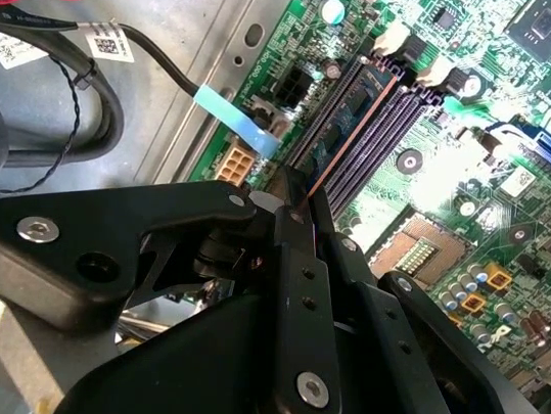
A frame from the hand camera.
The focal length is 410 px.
As the crow flies, the ram at (x=349, y=116) to the surface at (x=308, y=240) is 6.0 cm.
With the surface at (x=421, y=311) set to zero depth, the surface at (x=498, y=233) sits at 9.4 cm.
From the viewpoint of this photo, the surface at (x=308, y=240) is 11.7 cm away.
The Euclidean distance from the surface at (x=44, y=292) to the surface at (x=421, y=311) measures 8.8 cm.
As far as I can tell, the ram at (x=349, y=116) is 15.3 cm from the camera.
Looking through the camera, the surface at (x=44, y=292) is about 6.3 cm away.
